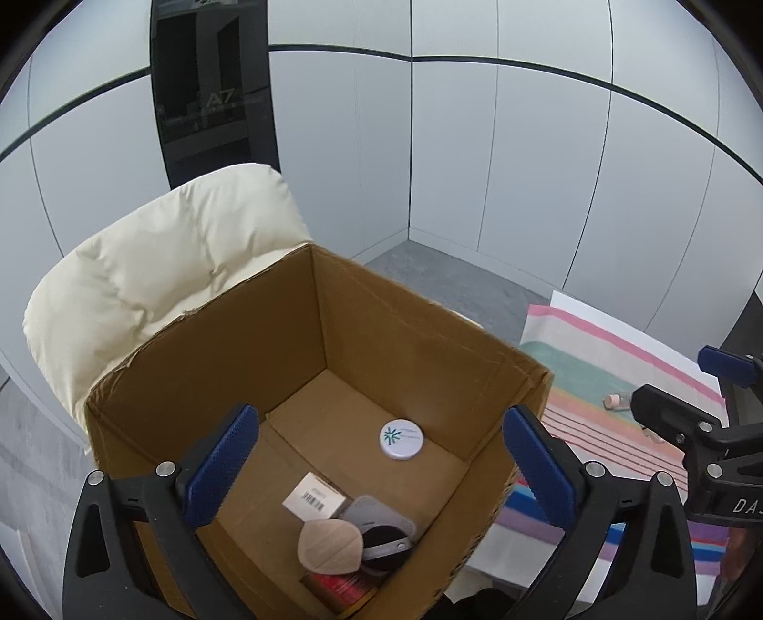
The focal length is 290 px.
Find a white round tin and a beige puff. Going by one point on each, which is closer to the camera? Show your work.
White round tin: at (402, 440), depth: about 35.1 cm
Beige puff: at (329, 545), depth: about 21.3 cm
Depths: 21.3 < 35.1
Closer: beige puff
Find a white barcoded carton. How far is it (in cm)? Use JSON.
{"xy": [314, 499], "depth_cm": 26.3}
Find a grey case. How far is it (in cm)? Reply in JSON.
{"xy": [377, 518], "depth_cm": 26.2}
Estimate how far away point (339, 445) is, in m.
0.357
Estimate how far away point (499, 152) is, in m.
1.014
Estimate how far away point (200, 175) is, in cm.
65.4
